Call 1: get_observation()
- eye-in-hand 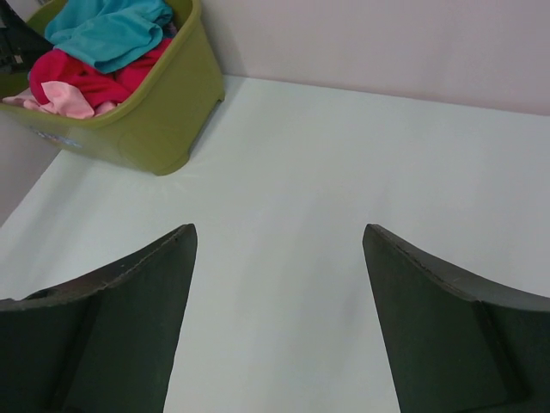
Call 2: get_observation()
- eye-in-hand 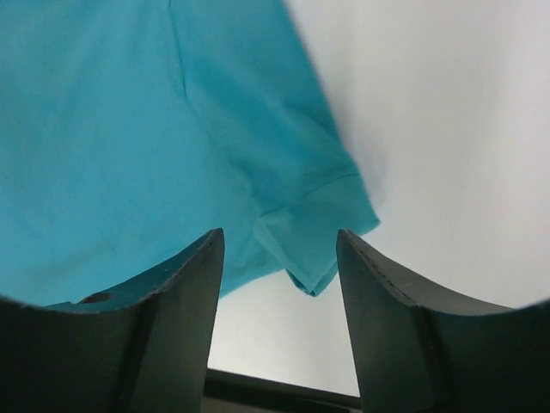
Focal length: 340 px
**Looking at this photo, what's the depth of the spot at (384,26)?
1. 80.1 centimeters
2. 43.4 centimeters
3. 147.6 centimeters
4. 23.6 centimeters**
4

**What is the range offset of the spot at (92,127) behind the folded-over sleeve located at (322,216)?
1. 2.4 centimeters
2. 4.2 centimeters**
2

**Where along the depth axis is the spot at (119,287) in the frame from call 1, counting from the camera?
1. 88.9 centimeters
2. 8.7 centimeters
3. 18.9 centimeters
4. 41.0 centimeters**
2

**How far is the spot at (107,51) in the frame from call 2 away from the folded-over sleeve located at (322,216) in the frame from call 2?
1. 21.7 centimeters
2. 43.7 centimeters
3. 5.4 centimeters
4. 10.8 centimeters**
1

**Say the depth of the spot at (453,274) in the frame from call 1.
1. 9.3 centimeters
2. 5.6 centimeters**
1

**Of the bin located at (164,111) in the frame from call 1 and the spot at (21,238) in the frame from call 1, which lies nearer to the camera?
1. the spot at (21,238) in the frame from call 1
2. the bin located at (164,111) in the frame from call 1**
2

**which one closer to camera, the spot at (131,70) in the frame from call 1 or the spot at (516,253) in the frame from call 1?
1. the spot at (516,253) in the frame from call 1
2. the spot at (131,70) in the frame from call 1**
1

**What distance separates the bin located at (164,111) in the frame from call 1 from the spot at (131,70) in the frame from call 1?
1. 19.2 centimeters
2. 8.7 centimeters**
2

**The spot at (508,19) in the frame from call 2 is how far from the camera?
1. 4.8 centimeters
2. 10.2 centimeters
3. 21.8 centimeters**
3

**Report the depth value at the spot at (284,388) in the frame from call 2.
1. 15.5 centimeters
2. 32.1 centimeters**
2

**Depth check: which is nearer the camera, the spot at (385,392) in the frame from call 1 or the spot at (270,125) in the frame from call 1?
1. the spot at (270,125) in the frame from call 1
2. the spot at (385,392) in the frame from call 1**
2

